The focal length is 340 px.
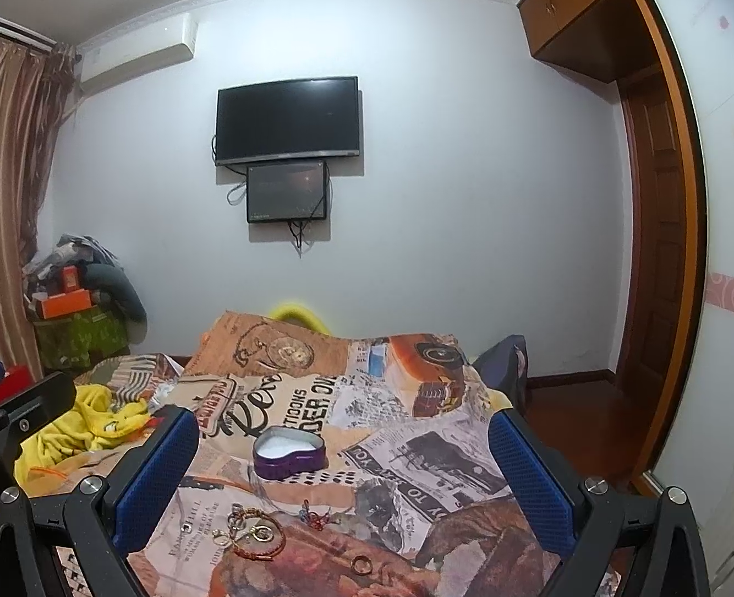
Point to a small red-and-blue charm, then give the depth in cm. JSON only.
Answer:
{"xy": [315, 516], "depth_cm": 31.4}

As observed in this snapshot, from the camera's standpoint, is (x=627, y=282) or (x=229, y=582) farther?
(x=627, y=282)

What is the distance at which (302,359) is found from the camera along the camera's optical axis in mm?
870

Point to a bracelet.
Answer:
[259,537]

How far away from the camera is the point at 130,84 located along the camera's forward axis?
1.412 metres

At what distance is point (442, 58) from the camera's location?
1505mm

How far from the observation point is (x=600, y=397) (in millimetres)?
1709

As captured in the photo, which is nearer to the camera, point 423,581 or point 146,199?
point 423,581

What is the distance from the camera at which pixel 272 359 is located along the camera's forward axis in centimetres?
82.9

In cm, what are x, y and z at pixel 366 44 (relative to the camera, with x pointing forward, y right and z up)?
(147.5, 2.8, 138.7)

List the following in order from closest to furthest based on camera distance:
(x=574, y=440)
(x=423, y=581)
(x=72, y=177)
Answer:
(x=423, y=581)
(x=574, y=440)
(x=72, y=177)

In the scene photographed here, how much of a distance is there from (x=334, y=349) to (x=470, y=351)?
104.9 centimetres

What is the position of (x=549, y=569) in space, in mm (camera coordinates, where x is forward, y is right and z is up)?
(217, 188, -260)

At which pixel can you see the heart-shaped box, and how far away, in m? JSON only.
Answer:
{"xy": [290, 452], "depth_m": 0.401}

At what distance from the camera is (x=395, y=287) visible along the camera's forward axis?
173.1cm

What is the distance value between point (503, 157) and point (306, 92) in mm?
1074

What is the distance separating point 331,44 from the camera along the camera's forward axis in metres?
1.467

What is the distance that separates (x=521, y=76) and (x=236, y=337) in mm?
2014

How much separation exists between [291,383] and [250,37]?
1896 mm

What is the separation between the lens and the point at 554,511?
0.209ft
